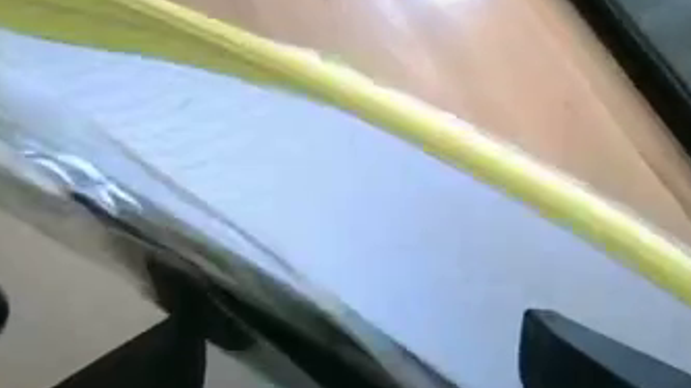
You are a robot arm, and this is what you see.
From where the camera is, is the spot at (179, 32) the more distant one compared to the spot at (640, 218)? Nope
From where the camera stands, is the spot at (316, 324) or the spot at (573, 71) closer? The spot at (316, 324)
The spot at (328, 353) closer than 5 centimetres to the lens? Nope
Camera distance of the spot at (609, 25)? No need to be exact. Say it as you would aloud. Fifty centimetres
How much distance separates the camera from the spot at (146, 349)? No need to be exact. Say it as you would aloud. Eight centimetres
